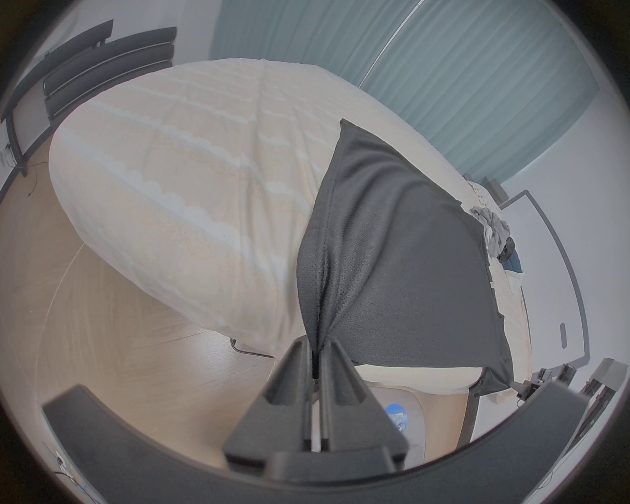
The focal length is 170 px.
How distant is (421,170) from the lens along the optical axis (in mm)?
433

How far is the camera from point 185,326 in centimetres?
39.0

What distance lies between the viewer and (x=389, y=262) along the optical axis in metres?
0.17

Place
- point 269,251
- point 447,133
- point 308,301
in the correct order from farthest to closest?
point 447,133 → point 269,251 → point 308,301

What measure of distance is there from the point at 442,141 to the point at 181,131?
6.214 ft

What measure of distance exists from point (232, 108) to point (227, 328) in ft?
0.98

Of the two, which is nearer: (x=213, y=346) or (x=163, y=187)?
(x=163, y=187)

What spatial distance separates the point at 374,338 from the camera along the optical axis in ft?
0.44

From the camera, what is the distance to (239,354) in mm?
422

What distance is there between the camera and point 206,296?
0.12 meters

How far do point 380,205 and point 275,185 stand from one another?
12.6cm

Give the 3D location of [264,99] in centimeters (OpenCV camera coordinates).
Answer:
(-9.3, -28.6, 24.4)

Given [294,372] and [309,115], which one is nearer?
[294,372]

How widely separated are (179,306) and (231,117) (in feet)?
0.81

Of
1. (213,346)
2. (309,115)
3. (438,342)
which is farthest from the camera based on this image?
(213,346)

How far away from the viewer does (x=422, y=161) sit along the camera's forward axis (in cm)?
49.6

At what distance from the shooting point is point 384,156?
273mm

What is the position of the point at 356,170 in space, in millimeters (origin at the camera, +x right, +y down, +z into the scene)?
(58, -113, 218)

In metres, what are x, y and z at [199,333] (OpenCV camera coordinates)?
(-0.327, 0.233, 0.400)

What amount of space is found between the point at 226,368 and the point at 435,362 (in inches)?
19.80

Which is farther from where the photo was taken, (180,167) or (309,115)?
(309,115)

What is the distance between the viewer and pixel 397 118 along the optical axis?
81.0cm

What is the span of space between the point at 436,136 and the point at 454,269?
1675 mm
